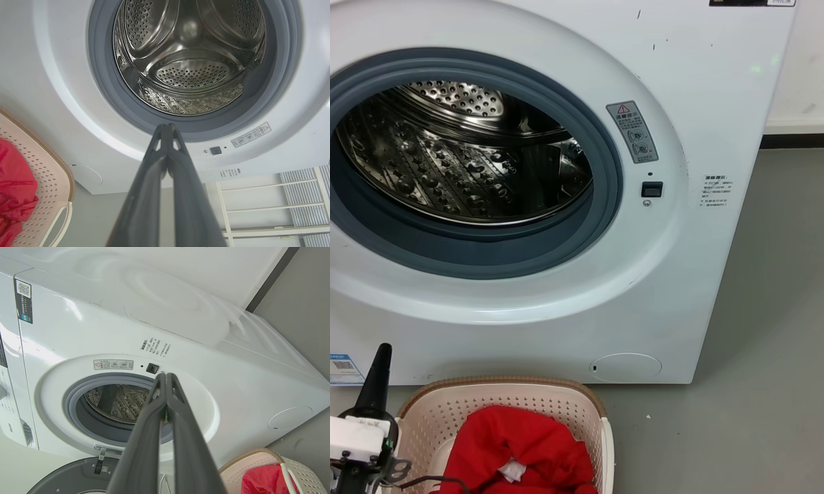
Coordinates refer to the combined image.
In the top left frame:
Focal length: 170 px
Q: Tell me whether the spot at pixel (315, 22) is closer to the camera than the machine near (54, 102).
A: yes
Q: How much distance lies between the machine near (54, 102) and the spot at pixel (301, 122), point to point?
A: 480 mm
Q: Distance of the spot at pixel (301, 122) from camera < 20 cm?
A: no
